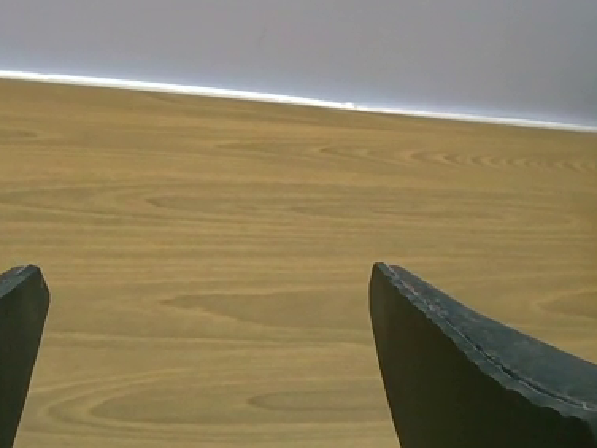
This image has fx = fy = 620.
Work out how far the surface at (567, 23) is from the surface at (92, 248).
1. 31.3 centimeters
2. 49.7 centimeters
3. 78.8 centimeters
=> 2.
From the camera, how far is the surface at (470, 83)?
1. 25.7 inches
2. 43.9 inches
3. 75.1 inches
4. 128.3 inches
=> 1.
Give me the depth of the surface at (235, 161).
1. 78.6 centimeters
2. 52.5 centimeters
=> 2.
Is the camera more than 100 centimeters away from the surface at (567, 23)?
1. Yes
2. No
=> 2.
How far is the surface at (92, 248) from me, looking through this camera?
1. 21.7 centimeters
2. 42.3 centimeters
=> 2.
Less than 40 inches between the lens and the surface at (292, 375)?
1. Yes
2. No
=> 1.
